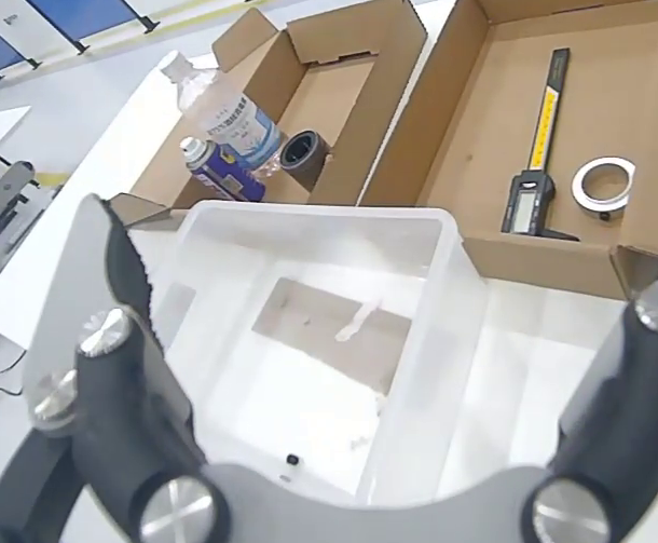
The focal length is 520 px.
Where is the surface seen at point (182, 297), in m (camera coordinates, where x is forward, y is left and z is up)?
(0.518, 0.138, -0.024)

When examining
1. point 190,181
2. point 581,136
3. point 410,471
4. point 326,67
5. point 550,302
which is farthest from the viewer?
point 326,67

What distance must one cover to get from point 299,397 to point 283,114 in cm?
40.7

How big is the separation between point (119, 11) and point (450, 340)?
5.102 metres

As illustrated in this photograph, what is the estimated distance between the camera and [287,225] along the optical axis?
0.463m

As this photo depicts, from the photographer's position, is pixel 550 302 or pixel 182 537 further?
pixel 550 302

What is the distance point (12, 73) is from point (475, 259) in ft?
24.205

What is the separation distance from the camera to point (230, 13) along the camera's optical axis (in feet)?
11.557

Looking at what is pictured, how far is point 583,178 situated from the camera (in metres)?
0.381

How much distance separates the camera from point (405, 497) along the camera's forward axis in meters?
0.321

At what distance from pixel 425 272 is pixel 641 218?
182mm

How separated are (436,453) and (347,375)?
113mm

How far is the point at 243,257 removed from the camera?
56.4 centimetres

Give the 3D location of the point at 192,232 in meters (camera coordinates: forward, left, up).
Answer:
(0.521, 0.132, 0.038)

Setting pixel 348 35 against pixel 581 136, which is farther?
pixel 348 35

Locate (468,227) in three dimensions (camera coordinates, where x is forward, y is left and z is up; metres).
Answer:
(0.440, -0.121, 0.037)

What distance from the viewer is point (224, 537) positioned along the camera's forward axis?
63 millimetres

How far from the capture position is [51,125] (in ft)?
13.927

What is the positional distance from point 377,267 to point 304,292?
3.38 inches

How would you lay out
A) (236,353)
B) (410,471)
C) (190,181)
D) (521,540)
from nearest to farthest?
(521,540), (410,471), (236,353), (190,181)

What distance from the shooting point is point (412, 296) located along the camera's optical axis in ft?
1.449

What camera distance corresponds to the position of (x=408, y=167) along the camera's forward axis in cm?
47.7
